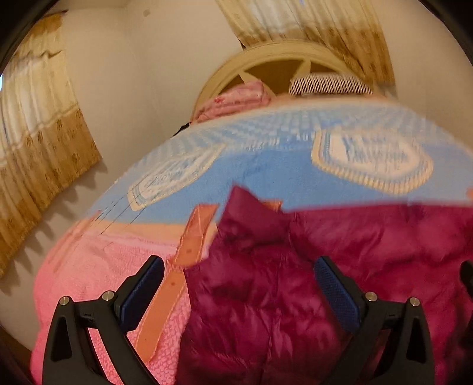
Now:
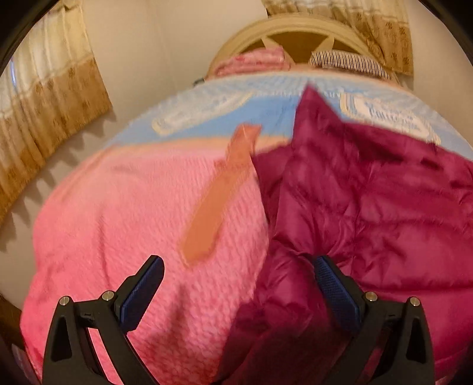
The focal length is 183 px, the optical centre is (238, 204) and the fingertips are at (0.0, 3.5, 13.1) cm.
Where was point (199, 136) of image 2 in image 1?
[160, 221]
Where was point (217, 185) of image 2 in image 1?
[164, 288]
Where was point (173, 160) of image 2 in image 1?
[135, 249]
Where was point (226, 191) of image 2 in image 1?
[171, 295]
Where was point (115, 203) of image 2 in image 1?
[91, 288]
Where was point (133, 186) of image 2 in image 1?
[104, 273]
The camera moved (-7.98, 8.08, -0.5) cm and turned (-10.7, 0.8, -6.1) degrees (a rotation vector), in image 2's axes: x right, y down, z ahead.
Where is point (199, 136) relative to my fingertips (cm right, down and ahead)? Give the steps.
Match in image 1: (160, 221)
Lens distortion: too large to triangulate
Depth ≈ 32.8 cm
Right of the camera ≈ -7.3 cm
Down from the camera ≈ -12.9 cm
Offset = (right, down, depth) − fingertips = (-7.3, -12.9, 32.8) − (0.0, 3.5, 13.1) = (-7.3, -16.4, 19.7) cm
Between the fingers? no
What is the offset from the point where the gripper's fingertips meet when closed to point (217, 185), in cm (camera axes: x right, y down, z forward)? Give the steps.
Match in image 1: (164, 288)
Lens distortion: too large to triangulate
Depth ≈ 21.6 cm
Right of the camera = (x − centre x) × depth ÷ focal length = (217 − 238) × 21.6 ÷ 183 = -2.5 cm
Down from the camera = (y − centre y) × depth ÷ focal length = (185 − 204) × 21.6 ÷ 183 = -2.2 cm
Offset = (right, down, depth) − fingertips = (-2.5, -2.2, 21.6) − (0.0, 3.5, 13.1) = (-2.5, -5.7, 8.5) cm
Between the fingers? no
